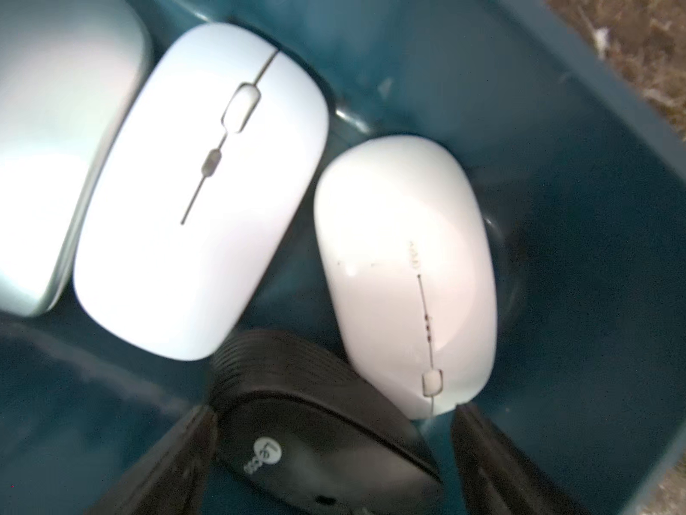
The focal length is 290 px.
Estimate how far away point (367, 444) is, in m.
0.093
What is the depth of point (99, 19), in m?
0.087
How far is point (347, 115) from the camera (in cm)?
11.2
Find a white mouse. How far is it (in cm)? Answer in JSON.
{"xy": [398, 217], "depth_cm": 9.4}
